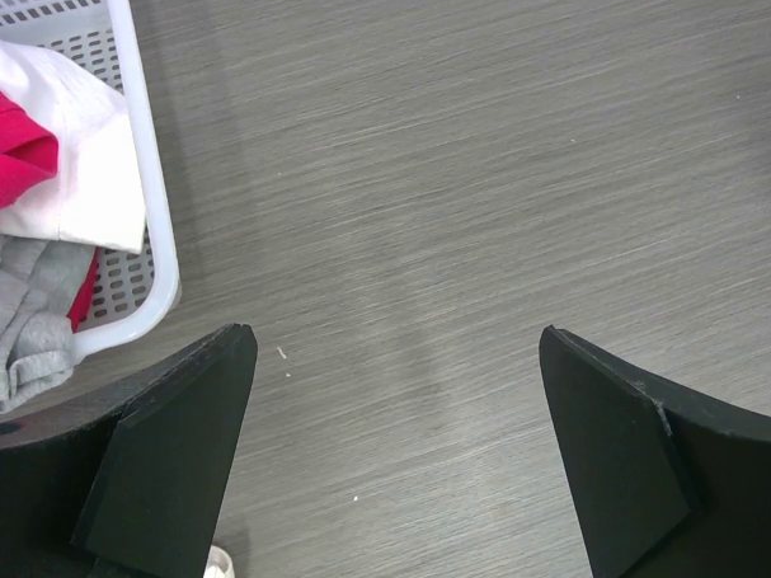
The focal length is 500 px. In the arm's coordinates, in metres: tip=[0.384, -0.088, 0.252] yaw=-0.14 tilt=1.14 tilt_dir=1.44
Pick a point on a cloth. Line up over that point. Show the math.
Cloth: pixel (92, 203)
Where the gripper would land: (401, 381)
Offset right in the image: about -0.199 m
Offset up in the image: about 0.105 m
Image right, in the arm's axes = (cos(yaw), sin(yaw)) = (cos(-0.14), sin(-0.14)) = (0.990, -0.140)
Image up, in the arm's axes = (-sin(yaw), cos(yaw)) = (0.140, 0.990)
Move = offset right * image right + offset up * image up = -0.199 * (0.990, -0.140) + 0.105 * (0.140, 0.990) = (-0.182, 0.132) m
Target = tip + move = (0.384, -0.088) + (-0.182, 0.132) = (0.202, 0.044) m
Length of the move = sqrt((-0.182)^2 + 0.132^2) = 0.225 m
Lined up before the move (within 0.02 m)? 0.225 >= 0.02, so no
